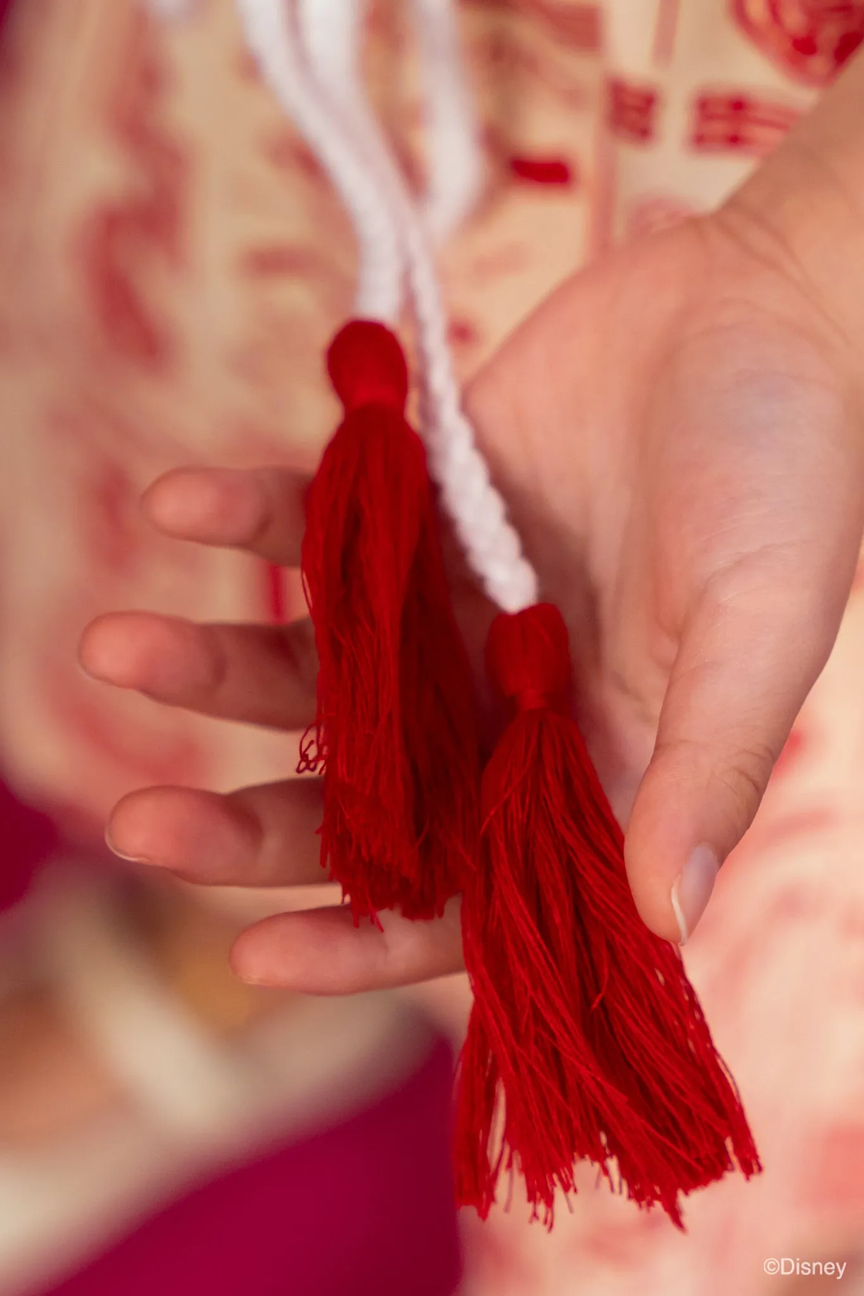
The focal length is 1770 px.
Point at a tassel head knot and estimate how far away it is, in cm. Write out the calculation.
Position in the image: (530, 659)
Edge pixels: (523, 610), (539, 709)
Size in the image = √((539 − 523)² + (709 − 610)²) = 100 px
True size ≈ 1.6 cm
Depth = focal length × true size ÷ size in the image = 1770 × 1.6 ÷ 100 = 28.3 cm
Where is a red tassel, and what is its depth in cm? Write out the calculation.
Position in the image: (575, 978)
Edge pixels: (508, 619), (643, 1205)
Size in the image = √((643 − 508)² + (1205 − 619)²) = 601 px
True size ≈ 8.6 cm
Depth = focal length × true size ÷ size in the image = 1770 × 8.6 ÷ 601 = 25.3 cm
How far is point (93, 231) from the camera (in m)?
0.359
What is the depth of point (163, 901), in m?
0.371
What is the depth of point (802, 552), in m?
0.249
